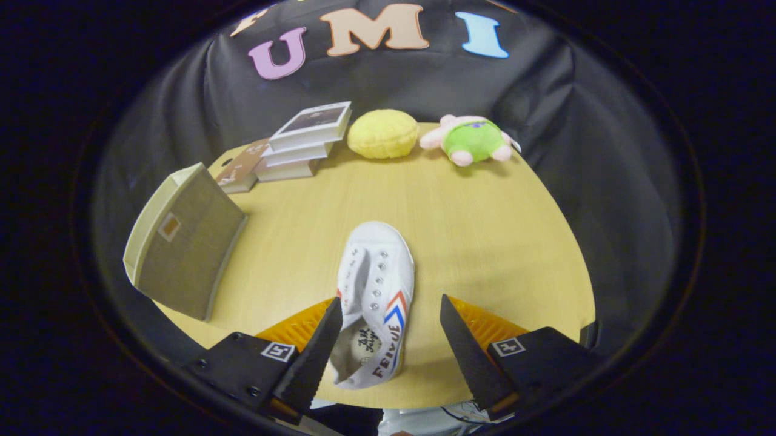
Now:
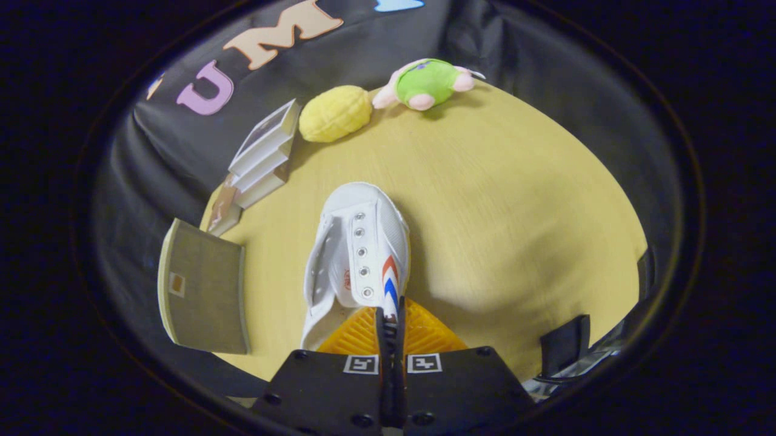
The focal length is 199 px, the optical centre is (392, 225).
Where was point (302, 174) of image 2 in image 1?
[332, 176]
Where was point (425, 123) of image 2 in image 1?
[454, 176]
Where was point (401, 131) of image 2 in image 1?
[432, 176]
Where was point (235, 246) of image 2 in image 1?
[240, 213]
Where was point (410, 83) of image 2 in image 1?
[461, 137]
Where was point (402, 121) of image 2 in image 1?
[436, 166]
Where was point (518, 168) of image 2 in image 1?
[513, 239]
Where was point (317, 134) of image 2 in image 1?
[362, 147]
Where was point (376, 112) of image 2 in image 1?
[417, 148]
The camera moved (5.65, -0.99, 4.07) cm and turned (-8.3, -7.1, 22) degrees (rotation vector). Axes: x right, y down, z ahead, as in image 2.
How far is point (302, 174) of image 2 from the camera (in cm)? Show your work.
Match in image 1: (332, 176)
Lens distortion: too large to triangulate
Estimated depth ≈ 37.7 cm
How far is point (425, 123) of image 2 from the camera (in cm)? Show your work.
Match in image 1: (454, 176)
Lens distortion: too large to triangulate
Estimated depth ≈ 32.2 cm
